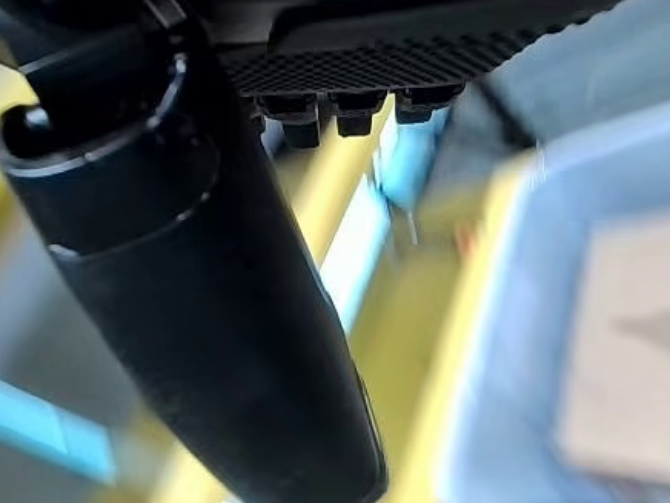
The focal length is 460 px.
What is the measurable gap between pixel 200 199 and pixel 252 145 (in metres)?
0.015

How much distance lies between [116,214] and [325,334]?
0.154 feet

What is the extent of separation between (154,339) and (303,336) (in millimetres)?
27

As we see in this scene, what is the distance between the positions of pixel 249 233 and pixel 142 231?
16 millimetres

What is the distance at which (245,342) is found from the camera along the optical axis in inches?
3.04

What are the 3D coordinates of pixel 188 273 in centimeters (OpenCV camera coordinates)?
(-2.2, 0.3, 6.7)

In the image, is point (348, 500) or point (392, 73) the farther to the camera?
point (348, 500)

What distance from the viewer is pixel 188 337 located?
0.073 m

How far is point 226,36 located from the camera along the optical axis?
0.064 metres

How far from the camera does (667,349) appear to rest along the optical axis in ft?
1.530

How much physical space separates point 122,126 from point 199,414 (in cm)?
5.2

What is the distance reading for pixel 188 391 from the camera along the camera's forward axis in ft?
0.261

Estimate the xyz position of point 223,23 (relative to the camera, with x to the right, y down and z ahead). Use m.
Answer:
(-0.015, -0.030, 0.061)

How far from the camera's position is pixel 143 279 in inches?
2.58

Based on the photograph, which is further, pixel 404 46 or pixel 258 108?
pixel 258 108

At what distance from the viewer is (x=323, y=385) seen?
92 mm

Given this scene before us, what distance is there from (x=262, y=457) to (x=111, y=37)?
0.080 metres

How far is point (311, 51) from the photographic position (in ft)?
0.231

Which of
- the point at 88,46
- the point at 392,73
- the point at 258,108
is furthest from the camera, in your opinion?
the point at 258,108

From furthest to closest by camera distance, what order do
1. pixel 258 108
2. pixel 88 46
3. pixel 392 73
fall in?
pixel 258 108 → pixel 392 73 → pixel 88 46

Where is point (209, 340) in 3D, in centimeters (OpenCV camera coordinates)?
(-2.1, 1.4, 7.4)

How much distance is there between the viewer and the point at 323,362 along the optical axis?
0.301 feet
